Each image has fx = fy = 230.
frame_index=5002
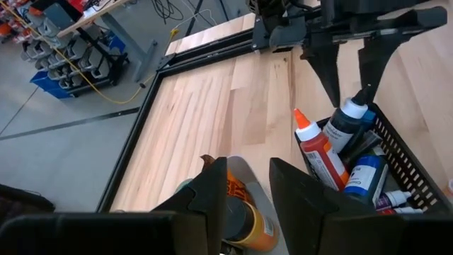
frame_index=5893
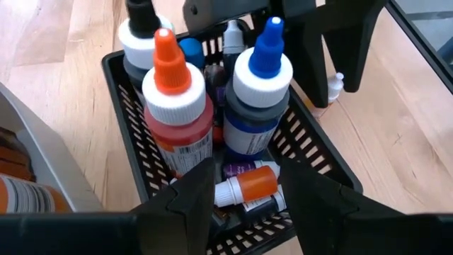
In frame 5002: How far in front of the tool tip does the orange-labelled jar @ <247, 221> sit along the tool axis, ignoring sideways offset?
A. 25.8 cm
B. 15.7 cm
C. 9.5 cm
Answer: C.
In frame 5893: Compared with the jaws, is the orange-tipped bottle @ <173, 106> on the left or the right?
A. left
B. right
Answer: A.
